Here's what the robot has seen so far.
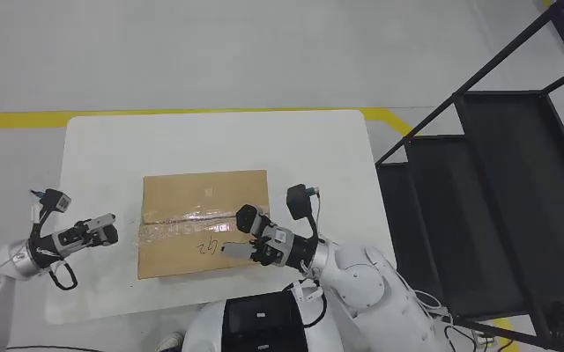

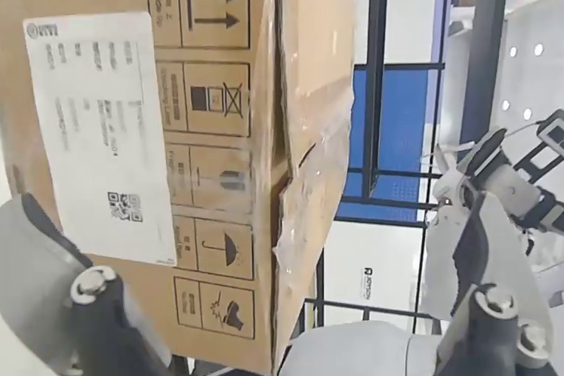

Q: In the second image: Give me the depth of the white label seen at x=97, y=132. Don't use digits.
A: Nineteen centimetres.
